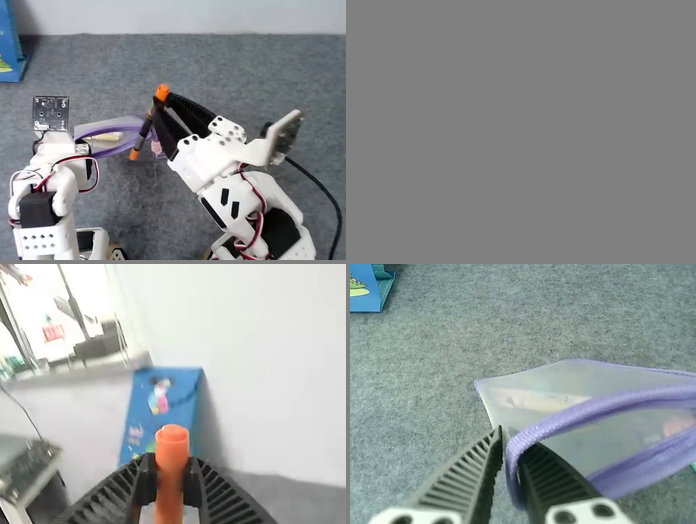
Operator: Where along the depth axis is the marker @ (169, 476), counting from the camera?
Robot: The marker @ (169, 476) is at a depth of 125 mm.
Operator: What's the depth to the spot at (9, 327)?
Robot: The photo places the spot at (9, 327) at a depth of 1438 mm.
Operator: What's the range from the camera to the spot at (87, 446)?
Robot: Looking through the camera, the spot at (87, 446) is about 1073 mm away.
Operator: What's the depth of the spot at (64, 367) in this frame?
Robot: The estimated depth of the spot at (64, 367) from the camera is 946 mm.
Operator: How far into the scene is the spot at (71, 428), counting from the camera?
Robot: By my estimate, the spot at (71, 428) is 1095 mm from the camera.
Operator: Please determine how far apart the marker @ (169, 476) and the spot at (312, 492) are.
Robot: The Euclidean distance from the marker @ (169, 476) to the spot at (312, 492) measures 476 mm.
